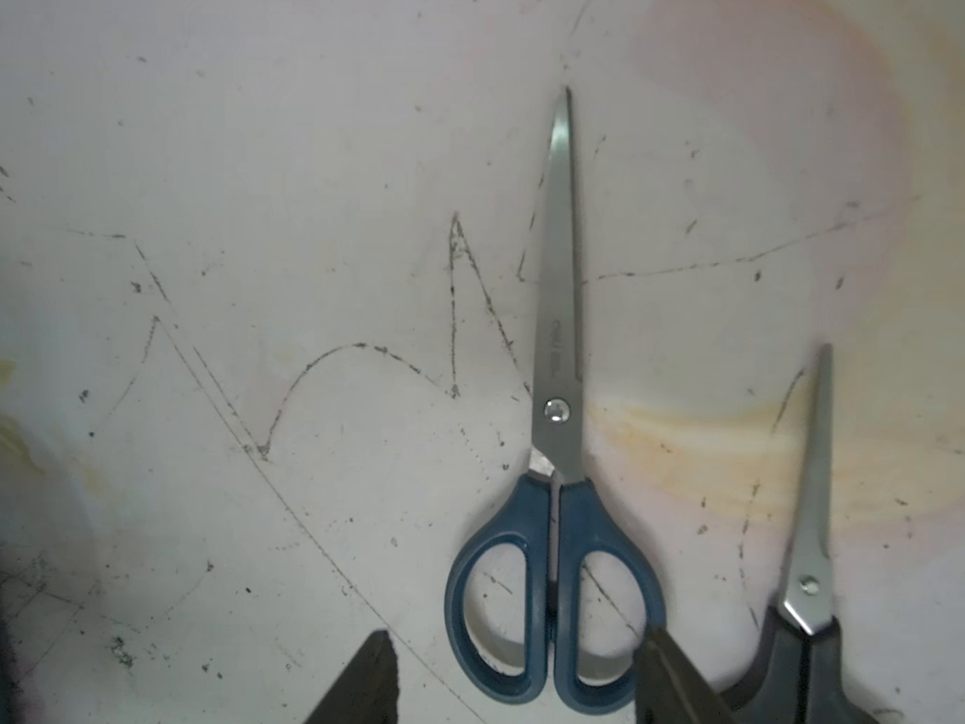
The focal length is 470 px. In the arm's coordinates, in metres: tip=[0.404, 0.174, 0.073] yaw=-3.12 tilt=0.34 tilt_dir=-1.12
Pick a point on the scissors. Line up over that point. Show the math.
Scissors: at (520, 526)
Where the gripper would land: (538, 538)
Gap right in the picture ≈ -0.005 m
Gap up in the picture ≈ 0.004 m
Picture right, in the arm's axes = (cos(yaw), sin(yaw)) = (cos(-3.12), sin(-3.12)) = (-1.000, -0.022)
Picture up, in the arm's axes = (-sin(yaw), cos(yaw)) = (0.022, -1.000)
Move = gap right × picture right + gap up × picture up = -0.005 × (-1.000, -0.022) + 0.004 × (0.022, -1.000) = (0.005, -0.004) m
Goal = tip + move = (0.404, 0.174) + (0.005, -0.004) = (0.409, 0.170) m
Length of the move = √(0.005² + (-0.004)²) = 0.006 m
Already lined up (within 0.02 m)? 0.006 < 0.02, so yes
